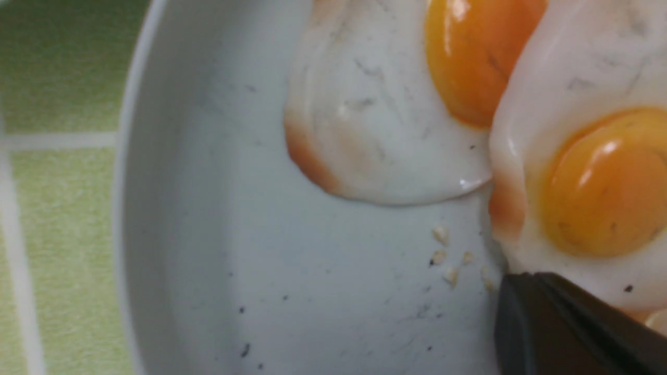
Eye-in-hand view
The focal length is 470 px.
Taking depth into account, the spot at pixel (578, 351) and the spot at pixel (506, 92) are 5.3 cm apart.
The distance from the camera to the spot at pixel (578, 351) comes out to 8.2 cm.
The spot at pixel (561, 107) lies at roughly 10.1 cm from the camera.
The spot at pixel (506, 92) appears at a camera distance of 10.1 cm.
The depth of the spot at pixel (522, 142) is 10.3 cm.
The distance from the camera to the spot at pixel (414, 159) is 10.7 cm.
The distance of the spot at pixel (407, 70) from the spot at pixel (522, 142) is about 3.0 cm.
The spot at pixel (524, 274) and the spot at pixel (414, 159) sit about 4.0 cm from each other.
